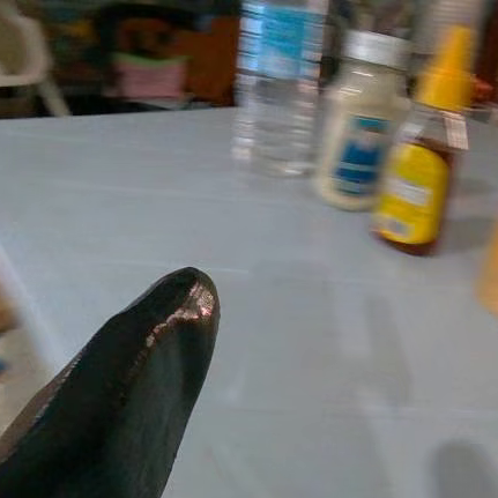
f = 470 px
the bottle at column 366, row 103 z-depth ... 38.4 cm
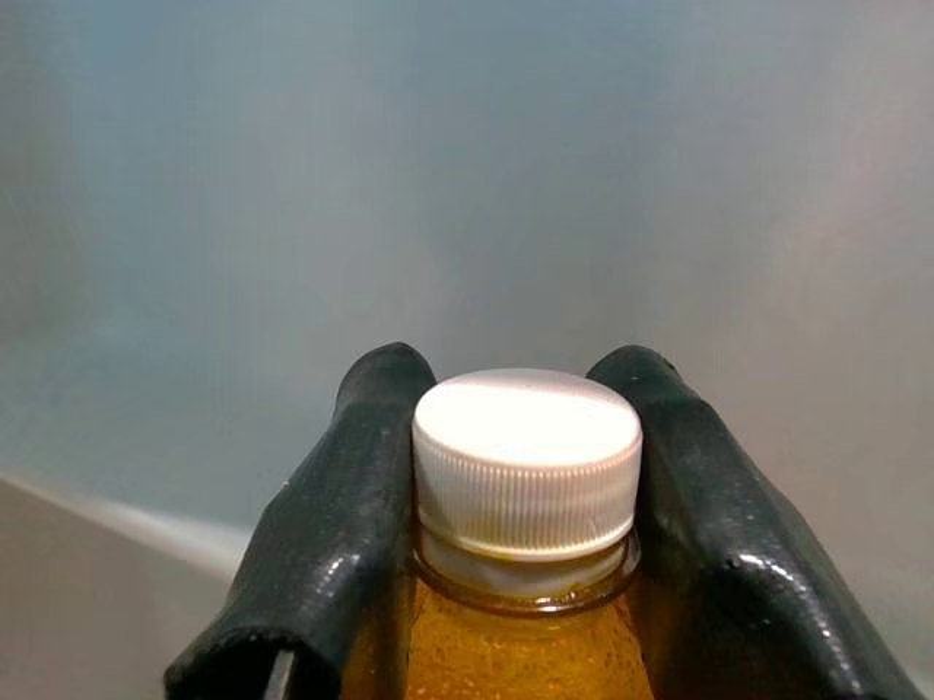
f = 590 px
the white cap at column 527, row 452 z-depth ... 6.2 cm
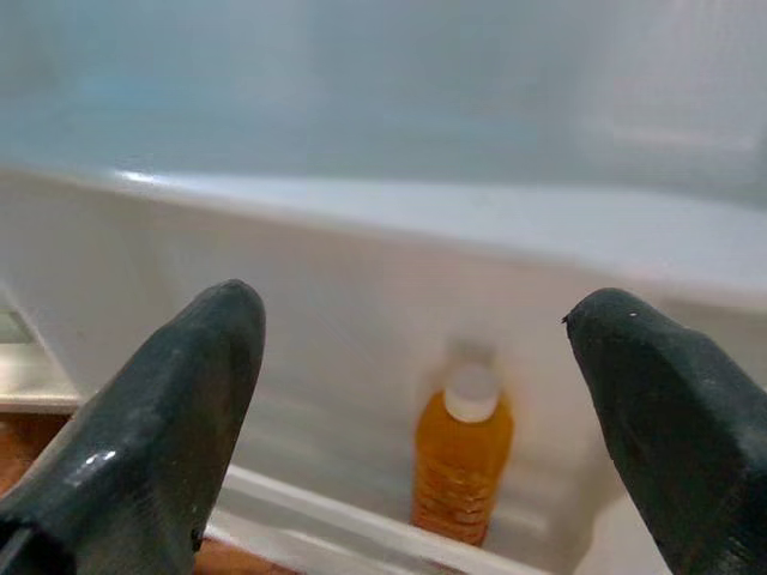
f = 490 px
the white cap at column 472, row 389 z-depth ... 27.1 cm
